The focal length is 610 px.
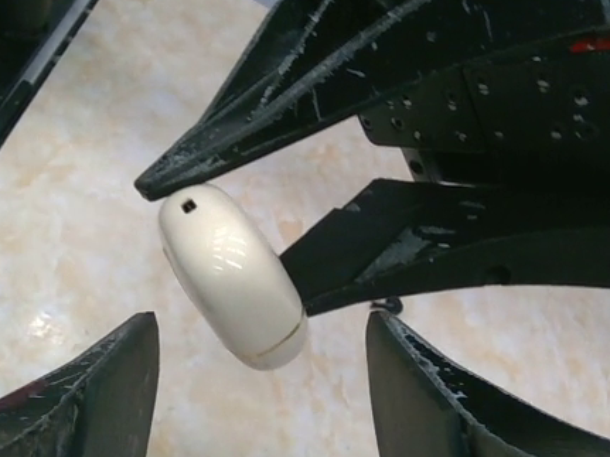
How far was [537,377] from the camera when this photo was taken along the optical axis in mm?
611

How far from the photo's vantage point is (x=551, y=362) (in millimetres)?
634

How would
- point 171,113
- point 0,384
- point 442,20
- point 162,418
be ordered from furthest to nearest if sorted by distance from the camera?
1. point 171,113
2. point 162,418
3. point 0,384
4. point 442,20

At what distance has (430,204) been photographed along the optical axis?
7.49 inches

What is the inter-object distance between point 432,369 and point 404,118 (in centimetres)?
10.6

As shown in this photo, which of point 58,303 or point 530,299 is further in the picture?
point 530,299

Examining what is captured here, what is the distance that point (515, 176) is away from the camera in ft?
0.576

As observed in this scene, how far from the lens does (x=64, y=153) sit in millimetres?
472

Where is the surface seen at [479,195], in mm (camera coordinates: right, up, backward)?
(51, 9, -183)

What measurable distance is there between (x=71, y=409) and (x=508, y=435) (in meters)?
0.061

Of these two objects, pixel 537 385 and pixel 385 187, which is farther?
pixel 537 385

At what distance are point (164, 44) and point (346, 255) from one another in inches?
19.25

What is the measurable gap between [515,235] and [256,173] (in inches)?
16.70

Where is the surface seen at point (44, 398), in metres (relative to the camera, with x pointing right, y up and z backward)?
(-0.040, -0.026, -0.090)

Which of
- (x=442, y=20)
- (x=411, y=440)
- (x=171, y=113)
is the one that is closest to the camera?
(x=411, y=440)

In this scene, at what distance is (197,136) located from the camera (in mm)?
169

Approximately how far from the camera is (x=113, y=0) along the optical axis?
1.990 feet

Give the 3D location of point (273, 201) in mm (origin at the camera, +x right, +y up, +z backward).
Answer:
(-29, 24, -560)

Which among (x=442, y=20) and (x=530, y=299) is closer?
(x=442, y=20)

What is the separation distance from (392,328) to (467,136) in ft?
0.245

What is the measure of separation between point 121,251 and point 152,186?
0.304 metres

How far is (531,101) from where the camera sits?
157mm

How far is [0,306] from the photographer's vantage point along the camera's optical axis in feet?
1.249
